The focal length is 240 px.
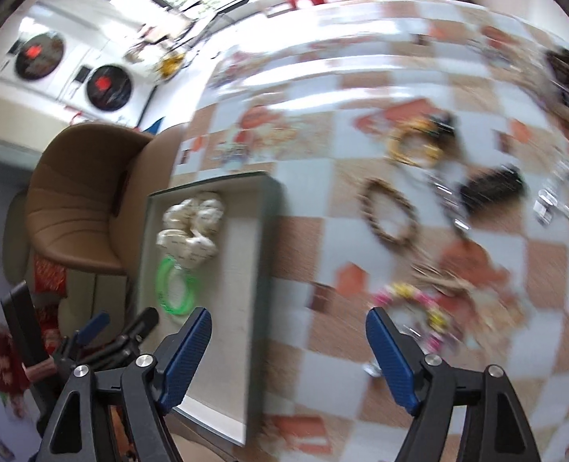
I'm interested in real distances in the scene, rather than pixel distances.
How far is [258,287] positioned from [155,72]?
102.95 inches

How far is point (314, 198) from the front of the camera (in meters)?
0.239

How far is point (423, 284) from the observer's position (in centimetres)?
17.5

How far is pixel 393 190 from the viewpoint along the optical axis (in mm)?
200

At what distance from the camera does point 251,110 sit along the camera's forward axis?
0.308m

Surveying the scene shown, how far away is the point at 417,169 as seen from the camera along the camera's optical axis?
19.5 cm

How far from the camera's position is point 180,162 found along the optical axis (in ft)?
1.183

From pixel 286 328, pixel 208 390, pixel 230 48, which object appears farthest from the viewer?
pixel 230 48

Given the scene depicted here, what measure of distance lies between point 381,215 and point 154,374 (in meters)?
0.202

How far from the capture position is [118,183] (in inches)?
29.13

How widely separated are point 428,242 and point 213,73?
45.4 cm

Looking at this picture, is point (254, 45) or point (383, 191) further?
point (254, 45)

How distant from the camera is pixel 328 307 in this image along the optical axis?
0.210m

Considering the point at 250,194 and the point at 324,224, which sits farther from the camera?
the point at 250,194

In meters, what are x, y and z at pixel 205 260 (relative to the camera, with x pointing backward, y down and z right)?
(-0.282, 0.035, -0.095)

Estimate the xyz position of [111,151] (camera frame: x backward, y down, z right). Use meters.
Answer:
(-0.670, -0.297, -0.614)

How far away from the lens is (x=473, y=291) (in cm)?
15.2

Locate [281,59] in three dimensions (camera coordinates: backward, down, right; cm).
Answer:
(-30.6, -26.6, -0.6)

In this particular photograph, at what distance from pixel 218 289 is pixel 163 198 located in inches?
6.64

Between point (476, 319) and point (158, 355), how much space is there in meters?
0.222

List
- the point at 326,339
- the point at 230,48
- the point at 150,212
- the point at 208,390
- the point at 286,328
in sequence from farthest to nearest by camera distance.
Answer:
the point at 230,48
the point at 150,212
the point at 208,390
the point at 286,328
the point at 326,339

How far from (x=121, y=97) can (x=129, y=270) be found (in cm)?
192.1
